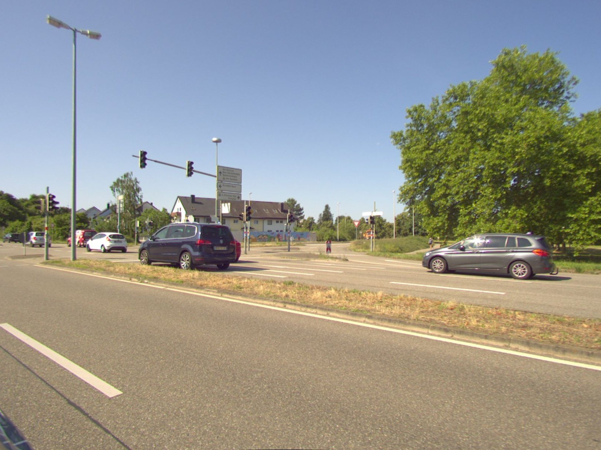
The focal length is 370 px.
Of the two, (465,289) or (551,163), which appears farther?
(551,163)

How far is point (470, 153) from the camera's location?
28.1m

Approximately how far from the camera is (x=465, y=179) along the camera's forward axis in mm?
28499

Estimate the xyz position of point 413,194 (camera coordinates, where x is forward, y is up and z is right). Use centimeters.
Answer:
(3510, 276, 1044)

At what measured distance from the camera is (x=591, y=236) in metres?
25.4

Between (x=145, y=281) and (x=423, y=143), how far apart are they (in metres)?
26.1

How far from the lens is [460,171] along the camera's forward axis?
29.1 m

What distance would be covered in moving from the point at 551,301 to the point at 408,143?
83.7 feet

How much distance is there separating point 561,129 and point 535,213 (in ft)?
25.5

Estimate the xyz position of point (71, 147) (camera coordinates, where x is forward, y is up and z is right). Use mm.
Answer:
(16150, 3330, -10102)

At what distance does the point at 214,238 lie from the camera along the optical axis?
1319 centimetres

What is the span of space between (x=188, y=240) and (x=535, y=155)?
77.4ft

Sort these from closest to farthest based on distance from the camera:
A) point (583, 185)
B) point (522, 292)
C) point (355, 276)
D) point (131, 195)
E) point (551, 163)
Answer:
point (522, 292), point (355, 276), point (551, 163), point (583, 185), point (131, 195)

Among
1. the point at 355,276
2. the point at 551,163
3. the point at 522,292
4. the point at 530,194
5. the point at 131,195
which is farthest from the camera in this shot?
the point at 131,195

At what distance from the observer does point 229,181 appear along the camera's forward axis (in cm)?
3042

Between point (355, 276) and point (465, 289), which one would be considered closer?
point (465, 289)

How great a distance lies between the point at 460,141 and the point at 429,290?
906 inches

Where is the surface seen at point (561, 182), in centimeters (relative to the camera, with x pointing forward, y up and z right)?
(2968, 318, 2010)

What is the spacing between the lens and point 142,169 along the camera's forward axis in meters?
25.0

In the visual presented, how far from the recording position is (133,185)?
230 ft

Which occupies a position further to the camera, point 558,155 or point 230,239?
point 558,155

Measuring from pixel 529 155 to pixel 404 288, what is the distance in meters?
19.1

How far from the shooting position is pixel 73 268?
13.7 m
